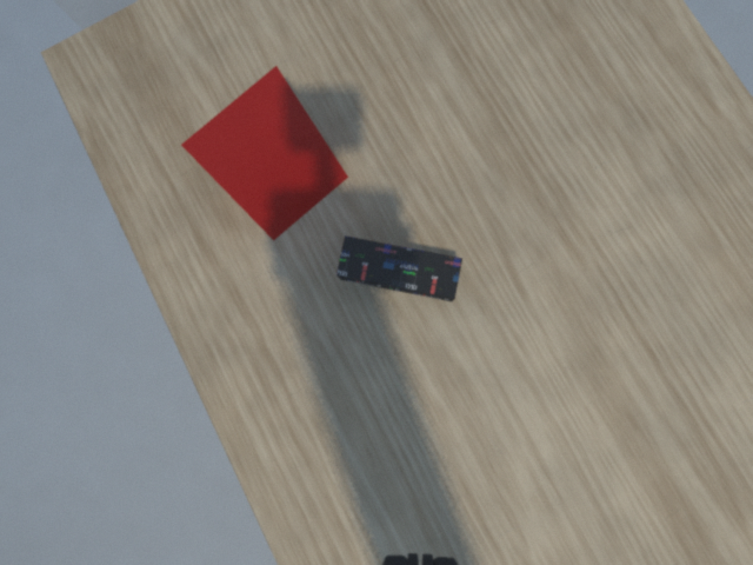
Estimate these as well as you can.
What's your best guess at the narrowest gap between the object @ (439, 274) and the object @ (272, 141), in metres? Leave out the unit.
0.043
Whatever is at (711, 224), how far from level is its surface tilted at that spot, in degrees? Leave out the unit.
0
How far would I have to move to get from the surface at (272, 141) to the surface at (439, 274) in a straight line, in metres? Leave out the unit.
0.156
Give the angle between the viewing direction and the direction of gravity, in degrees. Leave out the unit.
9
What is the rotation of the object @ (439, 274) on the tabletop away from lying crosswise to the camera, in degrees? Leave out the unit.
12
